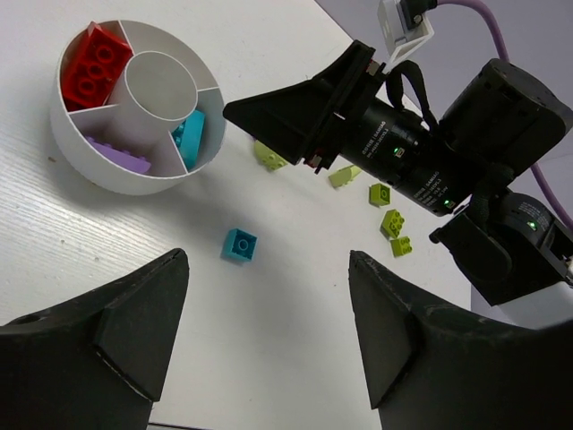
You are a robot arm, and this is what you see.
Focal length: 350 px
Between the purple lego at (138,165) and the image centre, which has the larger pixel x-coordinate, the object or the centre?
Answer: the centre
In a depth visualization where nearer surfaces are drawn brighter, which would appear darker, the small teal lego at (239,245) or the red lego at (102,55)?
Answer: the small teal lego
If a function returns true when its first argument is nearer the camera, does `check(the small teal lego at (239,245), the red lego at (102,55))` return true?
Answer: no
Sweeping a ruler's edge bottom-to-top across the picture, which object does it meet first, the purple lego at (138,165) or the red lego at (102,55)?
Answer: the purple lego
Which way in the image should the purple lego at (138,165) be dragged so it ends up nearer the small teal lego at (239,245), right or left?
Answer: right
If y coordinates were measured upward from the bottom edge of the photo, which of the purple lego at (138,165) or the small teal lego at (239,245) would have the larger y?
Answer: the purple lego
